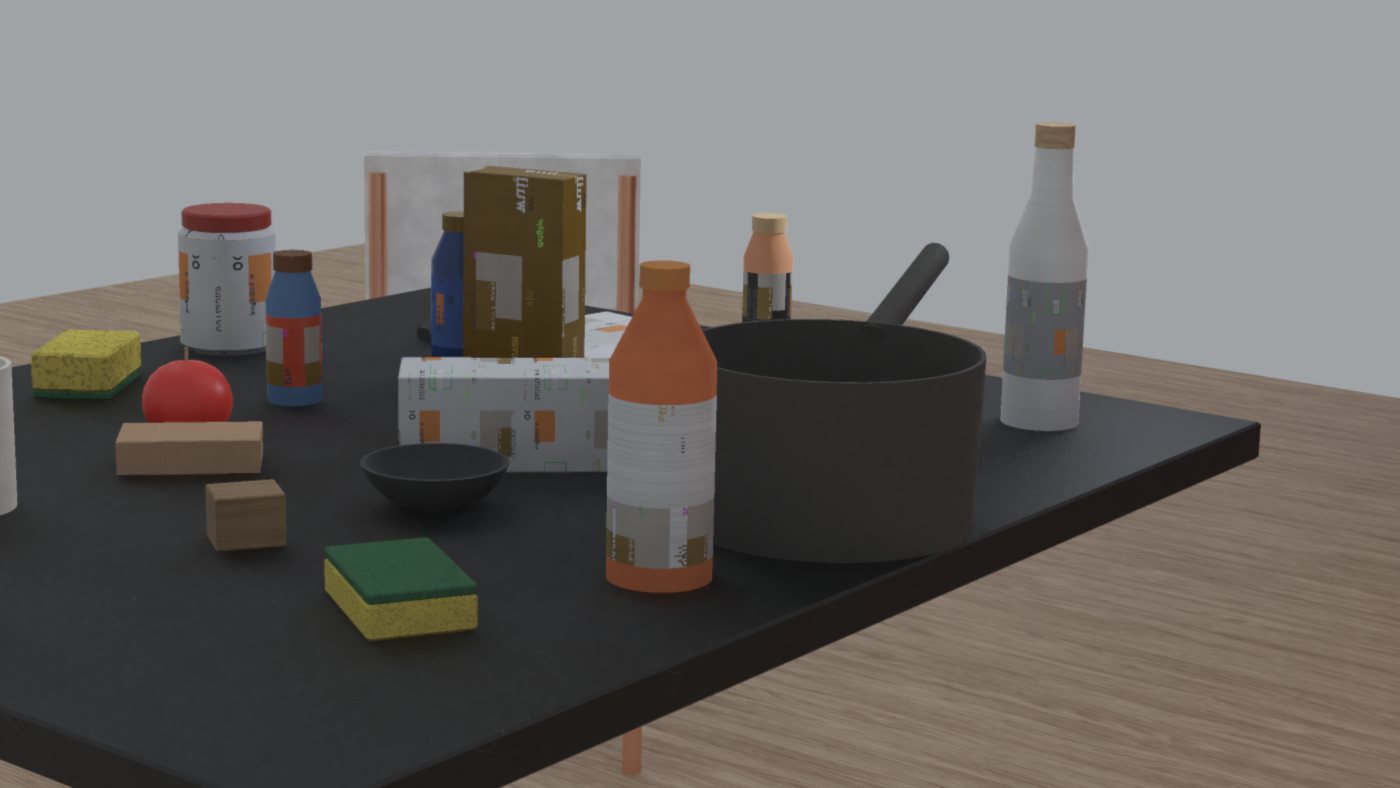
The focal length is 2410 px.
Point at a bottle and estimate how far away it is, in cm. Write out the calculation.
Location: (661, 441)
Opposite edges: (659, 592), (664, 260)
Size in pixels = √((664 − 659)² + (592 − 260)²) = 332 px
Actual size ≈ 19.7 cm
Depth = focal length × actual size / size in pixels = 2410 × 19.7 / 332 = 143.0 cm
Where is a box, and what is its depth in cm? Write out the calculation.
Location: (523, 263)
Opposite edges: (463, 261), (585, 261)
Size in pixels = 585 − 463 = 122 px
Actual size ≈ 9.9 cm
Depth = focal length × actual size / size in pixels = 2410 × 9.9 / 122 = 195.6 cm
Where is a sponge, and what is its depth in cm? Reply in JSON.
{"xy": [86, 364], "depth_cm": 186.8}
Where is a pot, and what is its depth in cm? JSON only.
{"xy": [847, 437], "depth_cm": 147.6}
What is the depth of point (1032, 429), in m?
1.85
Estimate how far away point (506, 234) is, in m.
1.91
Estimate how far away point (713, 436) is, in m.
1.43
